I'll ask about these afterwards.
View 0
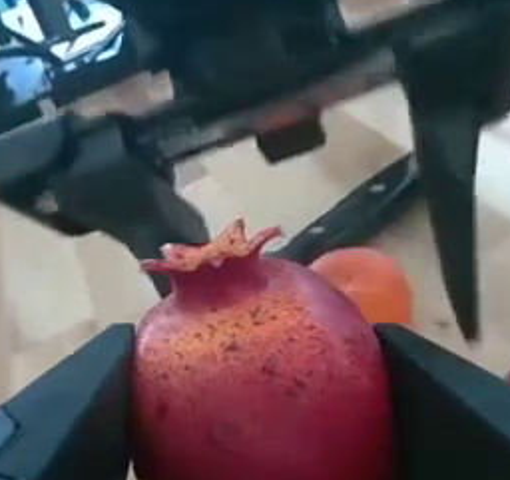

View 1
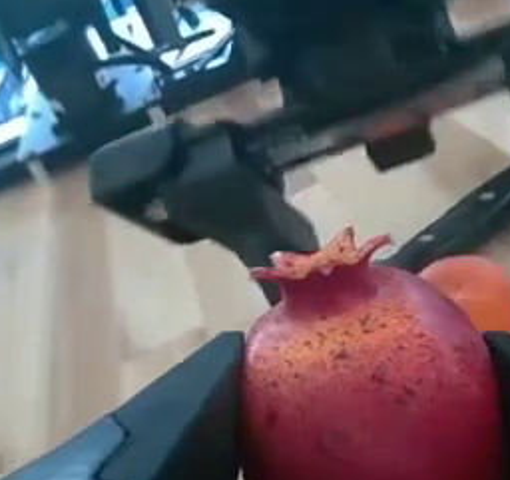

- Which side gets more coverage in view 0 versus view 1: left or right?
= right
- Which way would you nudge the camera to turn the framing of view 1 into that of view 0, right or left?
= right
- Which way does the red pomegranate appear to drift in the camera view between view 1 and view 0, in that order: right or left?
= left
